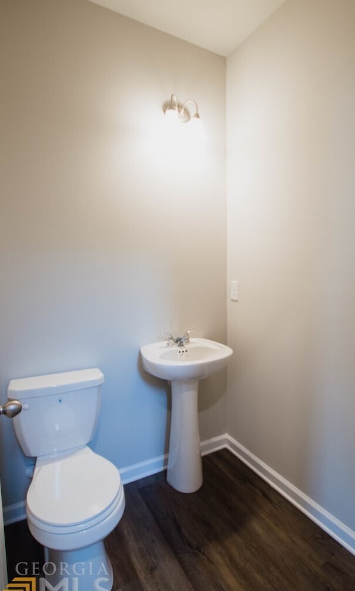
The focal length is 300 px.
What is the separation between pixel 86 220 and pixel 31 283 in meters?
0.43

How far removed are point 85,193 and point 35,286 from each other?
21.4 inches

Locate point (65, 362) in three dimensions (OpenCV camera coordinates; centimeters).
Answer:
(-59, 35, 160)

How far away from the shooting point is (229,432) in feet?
7.15

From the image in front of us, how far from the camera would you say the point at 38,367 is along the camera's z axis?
1539mm

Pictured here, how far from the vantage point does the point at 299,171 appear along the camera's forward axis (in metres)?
1.52

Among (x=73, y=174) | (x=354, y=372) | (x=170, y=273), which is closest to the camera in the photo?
(x=354, y=372)

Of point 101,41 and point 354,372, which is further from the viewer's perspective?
point 101,41

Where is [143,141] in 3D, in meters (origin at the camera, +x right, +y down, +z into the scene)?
(-0.19, -0.87, 1.74)

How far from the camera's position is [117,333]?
1739mm

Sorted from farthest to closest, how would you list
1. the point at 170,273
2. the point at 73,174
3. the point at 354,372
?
the point at 170,273
the point at 73,174
the point at 354,372

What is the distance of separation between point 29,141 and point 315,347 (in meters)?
1.71

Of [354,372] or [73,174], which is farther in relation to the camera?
[73,174]

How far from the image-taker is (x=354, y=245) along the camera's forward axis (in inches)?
50.9

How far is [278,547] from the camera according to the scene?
1385mm

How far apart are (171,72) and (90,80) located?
19.9 inches

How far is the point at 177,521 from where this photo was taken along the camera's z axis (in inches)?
61.0

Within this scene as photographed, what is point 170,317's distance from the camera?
1.90 meters

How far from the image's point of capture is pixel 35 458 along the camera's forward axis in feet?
4.95

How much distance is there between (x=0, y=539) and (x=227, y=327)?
1585mm

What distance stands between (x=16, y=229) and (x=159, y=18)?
1376mm

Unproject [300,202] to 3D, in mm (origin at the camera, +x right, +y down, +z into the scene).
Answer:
(619, -467, 1529)
